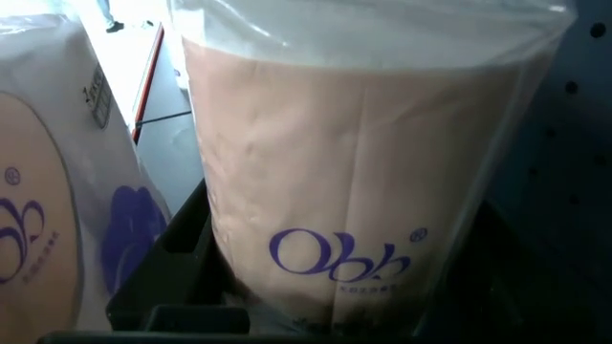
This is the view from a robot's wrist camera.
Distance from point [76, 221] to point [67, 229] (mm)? About 6 mm apart.
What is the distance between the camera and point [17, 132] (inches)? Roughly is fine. Depth: 4 in.
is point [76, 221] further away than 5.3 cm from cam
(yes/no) yes
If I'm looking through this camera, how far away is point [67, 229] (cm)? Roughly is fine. It's 11 cm away.
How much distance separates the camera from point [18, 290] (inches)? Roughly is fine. Its depth is about 4 in.
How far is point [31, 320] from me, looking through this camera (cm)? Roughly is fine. 9 cm from the camera.
